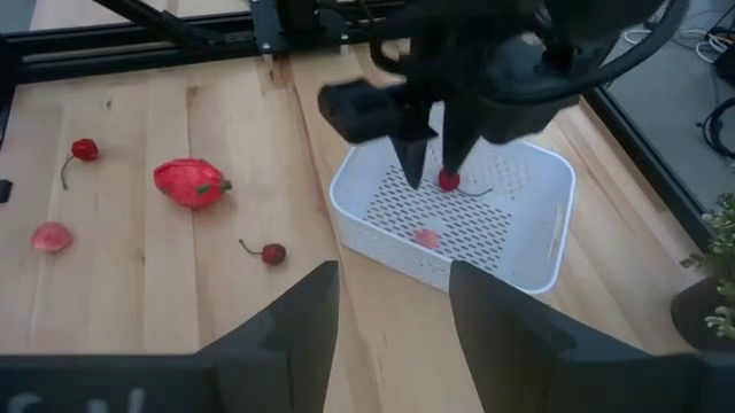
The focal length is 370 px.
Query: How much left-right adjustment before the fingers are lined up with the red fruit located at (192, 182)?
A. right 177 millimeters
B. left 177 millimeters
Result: B
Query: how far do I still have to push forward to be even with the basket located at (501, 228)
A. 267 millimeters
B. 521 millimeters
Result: A
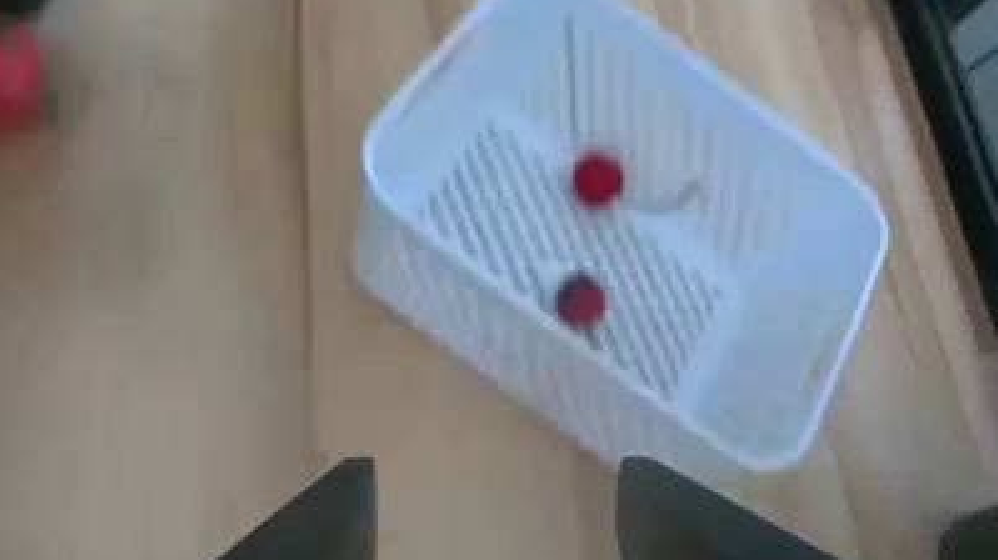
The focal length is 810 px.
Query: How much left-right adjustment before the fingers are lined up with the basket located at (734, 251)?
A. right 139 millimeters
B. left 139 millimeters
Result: A
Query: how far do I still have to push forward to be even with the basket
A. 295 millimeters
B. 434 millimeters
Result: A
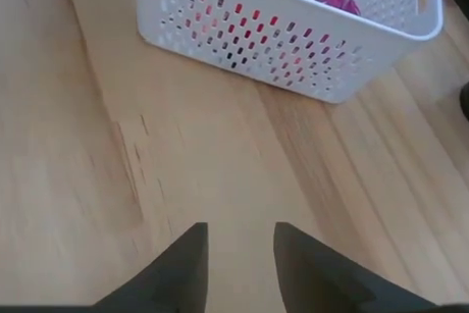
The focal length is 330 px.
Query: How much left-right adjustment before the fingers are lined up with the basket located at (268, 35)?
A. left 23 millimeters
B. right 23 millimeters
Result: B
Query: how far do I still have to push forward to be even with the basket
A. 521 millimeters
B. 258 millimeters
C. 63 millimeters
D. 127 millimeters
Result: D
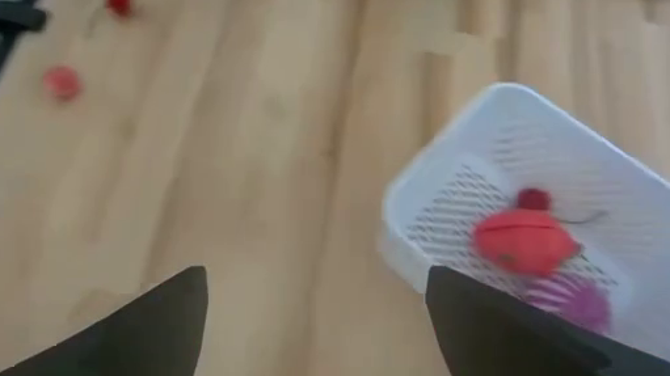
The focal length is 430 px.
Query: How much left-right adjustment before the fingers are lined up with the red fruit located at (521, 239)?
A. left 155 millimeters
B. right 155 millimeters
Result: B
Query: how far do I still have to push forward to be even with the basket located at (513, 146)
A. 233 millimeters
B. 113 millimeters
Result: A
